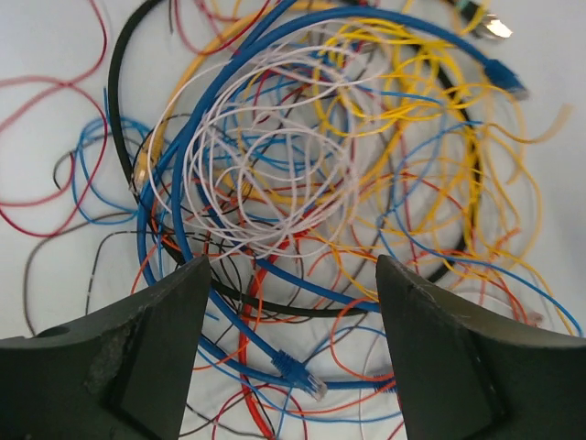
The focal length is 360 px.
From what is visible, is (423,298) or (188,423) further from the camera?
(188,423)

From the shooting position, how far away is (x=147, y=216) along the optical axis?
0.256 m

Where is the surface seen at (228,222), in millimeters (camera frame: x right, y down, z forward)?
(-48, 0, 253)

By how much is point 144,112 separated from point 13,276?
0.527 feet

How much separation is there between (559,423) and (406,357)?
0.199 ft

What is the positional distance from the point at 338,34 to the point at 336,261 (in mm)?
158

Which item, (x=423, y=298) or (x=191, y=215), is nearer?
(x=423, y=298)

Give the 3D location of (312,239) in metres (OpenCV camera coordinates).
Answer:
(0.012, 0.012, 0.264)

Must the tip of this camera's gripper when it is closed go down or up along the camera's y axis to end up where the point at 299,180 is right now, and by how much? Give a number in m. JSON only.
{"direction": "up", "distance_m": 0.049}

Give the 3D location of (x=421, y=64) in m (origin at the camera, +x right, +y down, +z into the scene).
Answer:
(0.092, -0.116, 0.261)

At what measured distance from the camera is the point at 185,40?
26.3 cm

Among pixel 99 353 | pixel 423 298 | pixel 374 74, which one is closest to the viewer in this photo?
pixel 99 353

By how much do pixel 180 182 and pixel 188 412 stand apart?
0.572 ft

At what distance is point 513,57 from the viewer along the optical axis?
26.4 cm

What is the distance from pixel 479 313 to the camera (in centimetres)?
8.8

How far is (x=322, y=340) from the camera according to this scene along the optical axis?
0.269 m

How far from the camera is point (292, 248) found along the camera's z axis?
26.4 cm

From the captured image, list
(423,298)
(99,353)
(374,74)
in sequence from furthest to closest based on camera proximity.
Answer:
(374,74), (423,298), (99,353)

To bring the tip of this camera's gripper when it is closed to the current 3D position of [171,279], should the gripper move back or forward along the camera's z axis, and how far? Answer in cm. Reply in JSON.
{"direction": "back", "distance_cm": 3.2}

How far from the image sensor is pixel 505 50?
26.4cm

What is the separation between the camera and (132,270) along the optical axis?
0.270m

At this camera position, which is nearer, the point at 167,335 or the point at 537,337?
the point at 537,337

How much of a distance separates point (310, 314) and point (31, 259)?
0.216 meters

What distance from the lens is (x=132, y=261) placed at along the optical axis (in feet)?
0.884

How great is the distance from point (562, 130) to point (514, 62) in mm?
62

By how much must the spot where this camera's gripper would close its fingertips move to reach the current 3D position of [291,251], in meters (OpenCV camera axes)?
(-0.001, 0.004, 0.115)

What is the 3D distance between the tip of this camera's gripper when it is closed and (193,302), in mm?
43
